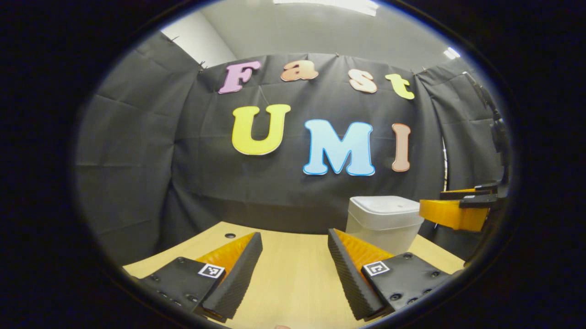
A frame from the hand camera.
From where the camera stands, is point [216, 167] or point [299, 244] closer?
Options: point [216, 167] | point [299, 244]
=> point [299, 244]
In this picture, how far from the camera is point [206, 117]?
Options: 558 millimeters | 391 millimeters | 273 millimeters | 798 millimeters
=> 798 millimeters
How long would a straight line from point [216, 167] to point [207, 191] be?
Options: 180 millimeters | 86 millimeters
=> 180 millimeters
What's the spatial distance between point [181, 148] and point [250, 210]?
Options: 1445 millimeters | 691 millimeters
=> 691 millimeters
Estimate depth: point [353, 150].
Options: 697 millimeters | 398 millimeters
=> 697 millimeters
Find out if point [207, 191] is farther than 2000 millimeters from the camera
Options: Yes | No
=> No
